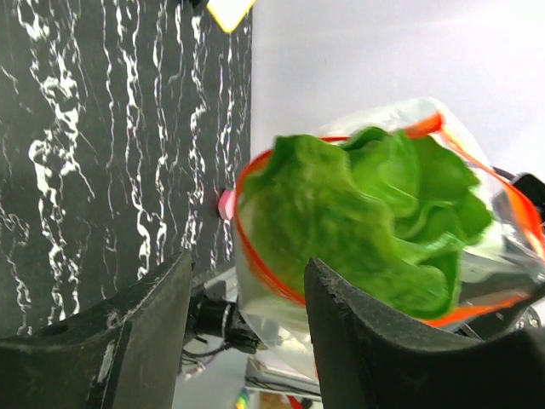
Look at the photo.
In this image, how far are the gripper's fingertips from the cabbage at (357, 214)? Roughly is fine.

0.05 metres.

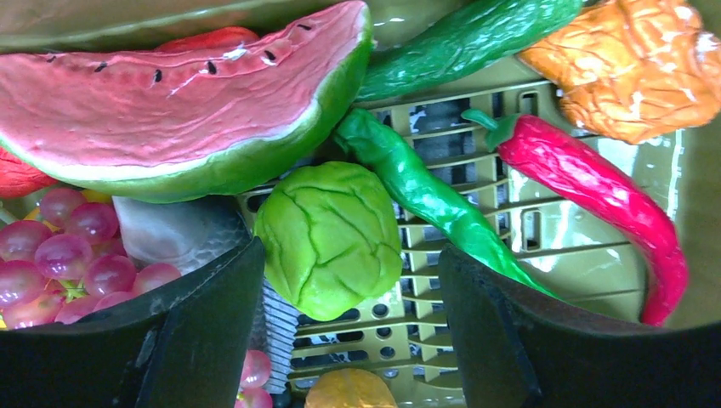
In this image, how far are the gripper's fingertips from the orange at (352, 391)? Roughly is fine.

0.10 metres.

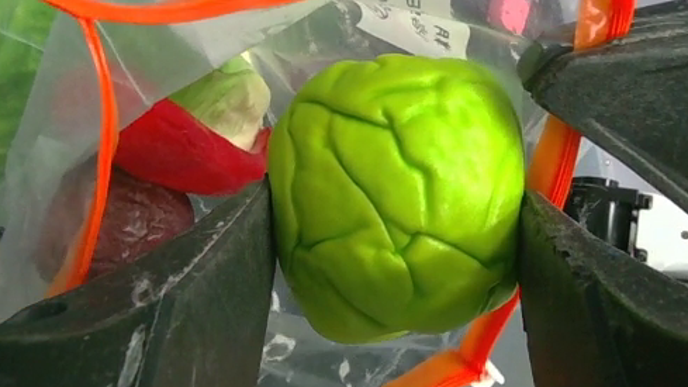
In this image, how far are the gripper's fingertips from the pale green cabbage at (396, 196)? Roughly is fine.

0.03 metres.

